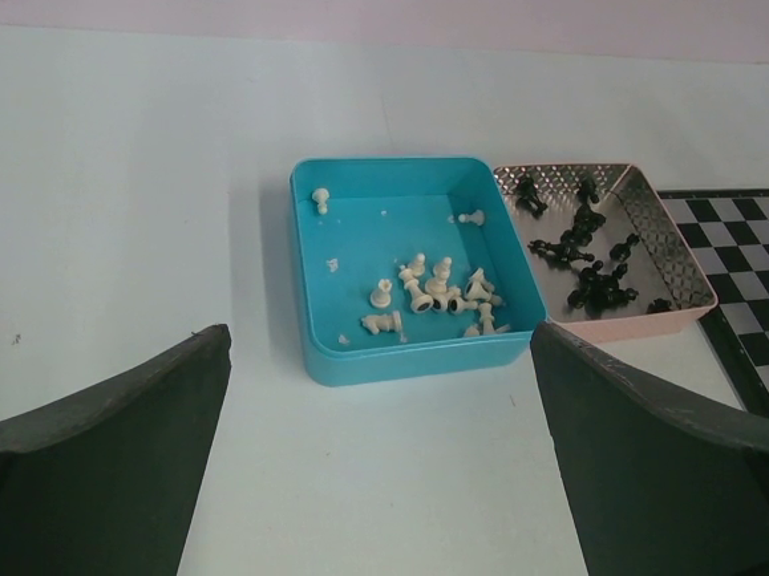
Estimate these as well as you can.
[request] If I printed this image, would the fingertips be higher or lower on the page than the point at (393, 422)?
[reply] higher
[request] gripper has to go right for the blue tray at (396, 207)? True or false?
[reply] true
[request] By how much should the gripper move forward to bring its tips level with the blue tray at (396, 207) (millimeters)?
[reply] ~281 millimeters
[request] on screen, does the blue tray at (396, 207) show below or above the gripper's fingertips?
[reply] above
